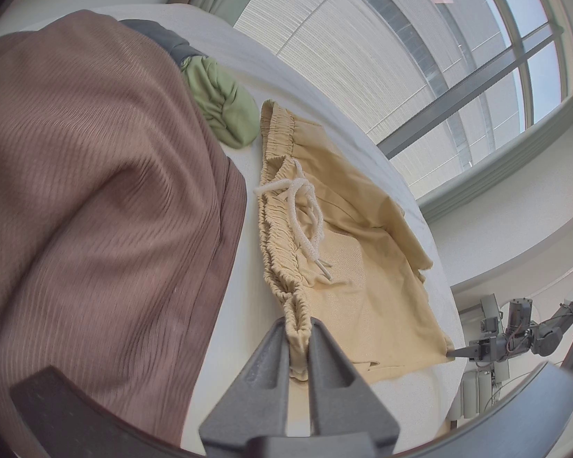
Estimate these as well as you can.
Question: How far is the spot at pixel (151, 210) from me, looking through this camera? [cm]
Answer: About 7.8 cm.

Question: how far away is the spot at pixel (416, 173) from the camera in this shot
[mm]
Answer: I'd estimate 1385 mm.

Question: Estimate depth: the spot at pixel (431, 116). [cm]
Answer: Its depth is about 94.1 cm.

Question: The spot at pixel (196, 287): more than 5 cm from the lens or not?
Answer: Yes

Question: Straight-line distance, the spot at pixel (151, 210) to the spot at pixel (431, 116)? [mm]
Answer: About 1639 mm, straight-line.

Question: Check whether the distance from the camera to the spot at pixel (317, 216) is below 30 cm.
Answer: Yes

